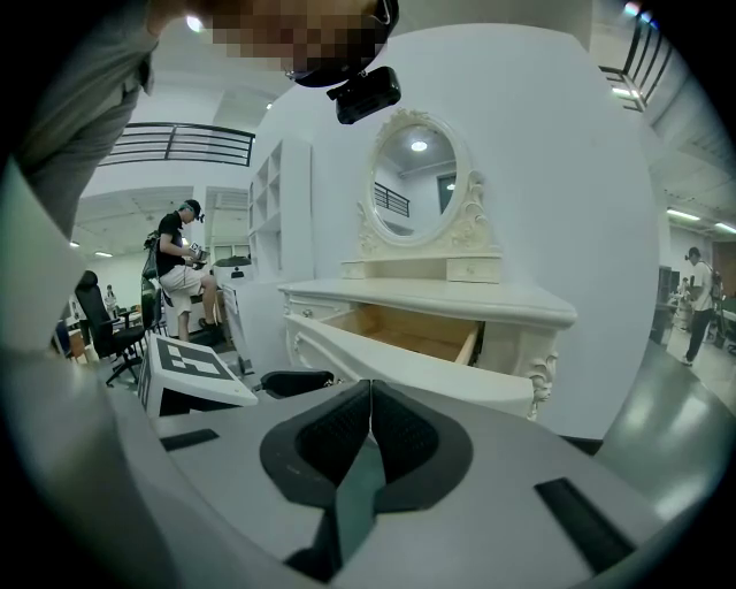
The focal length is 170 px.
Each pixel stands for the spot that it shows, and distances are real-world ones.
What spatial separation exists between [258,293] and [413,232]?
1003 millimetres

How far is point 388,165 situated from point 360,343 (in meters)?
0.950

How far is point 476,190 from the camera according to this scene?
54.0 cm

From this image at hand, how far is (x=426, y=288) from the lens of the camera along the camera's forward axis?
44.5 centimetres

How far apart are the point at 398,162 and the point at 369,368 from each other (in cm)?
96.3

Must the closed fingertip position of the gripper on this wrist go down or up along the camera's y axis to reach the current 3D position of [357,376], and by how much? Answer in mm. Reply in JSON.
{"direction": "down", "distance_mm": 39}

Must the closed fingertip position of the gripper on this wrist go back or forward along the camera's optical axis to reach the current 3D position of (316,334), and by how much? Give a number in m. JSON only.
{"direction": "forward", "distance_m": 0.166}

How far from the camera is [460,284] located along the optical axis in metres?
0.482

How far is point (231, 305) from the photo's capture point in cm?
103.8

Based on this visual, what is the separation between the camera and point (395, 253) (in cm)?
81.6

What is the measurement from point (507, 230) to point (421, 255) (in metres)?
0.343

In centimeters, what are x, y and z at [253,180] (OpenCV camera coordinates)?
(-126.4, -126.5, 144.7)

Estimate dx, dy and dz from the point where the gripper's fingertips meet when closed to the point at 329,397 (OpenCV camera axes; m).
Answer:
(-0.015, -0.001, -0.024)

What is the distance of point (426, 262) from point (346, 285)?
0.310m

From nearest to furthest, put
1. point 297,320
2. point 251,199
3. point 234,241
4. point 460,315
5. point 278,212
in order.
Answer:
point 460,315, point 297,320, point 278,212, point 251,199, point 234,241

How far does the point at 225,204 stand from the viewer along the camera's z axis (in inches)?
104.62

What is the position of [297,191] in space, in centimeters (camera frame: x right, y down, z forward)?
(-55.2, -79.3, 112.3)

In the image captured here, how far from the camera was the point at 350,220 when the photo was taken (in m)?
0.996

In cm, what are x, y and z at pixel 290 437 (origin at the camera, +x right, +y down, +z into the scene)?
(-3.0, 5.2, 5.0)

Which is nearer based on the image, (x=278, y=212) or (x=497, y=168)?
(x=497, y=168)

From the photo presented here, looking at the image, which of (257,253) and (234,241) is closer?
(257,253)

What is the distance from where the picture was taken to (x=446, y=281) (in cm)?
58.8

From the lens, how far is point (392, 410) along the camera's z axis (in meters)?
0.083

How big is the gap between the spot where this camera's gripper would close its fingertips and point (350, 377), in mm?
105

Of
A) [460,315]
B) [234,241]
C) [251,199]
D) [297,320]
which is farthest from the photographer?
[234,241]

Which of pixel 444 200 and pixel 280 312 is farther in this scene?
pixel 280 312

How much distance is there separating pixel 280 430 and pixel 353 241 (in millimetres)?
1028
